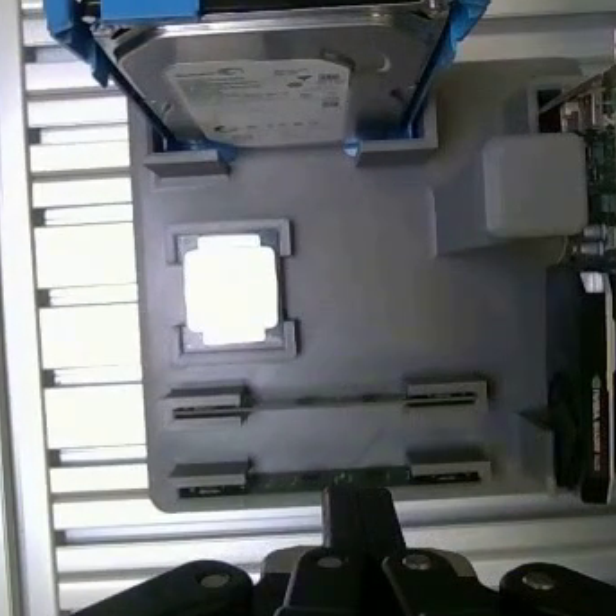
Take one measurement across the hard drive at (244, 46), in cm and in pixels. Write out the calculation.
True size ≈ 11.1 cm
Endpoints: (76, 53), (462, 37)
Size in pixels = √((462 - 76)² + (53 - 37)²) = 386 px
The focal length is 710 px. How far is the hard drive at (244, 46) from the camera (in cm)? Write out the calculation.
Distance from the camera = focal length × true size / size in pixels = 710 × 11.1 / 386 = 20.4 cm
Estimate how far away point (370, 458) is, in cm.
33.5
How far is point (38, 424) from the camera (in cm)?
34.9
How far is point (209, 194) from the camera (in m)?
0.336
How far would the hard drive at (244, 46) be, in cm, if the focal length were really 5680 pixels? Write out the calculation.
Distance from the camera = focal length × true size / size in pixels = 5680 × 11.1 / 386 = 163.3 cm
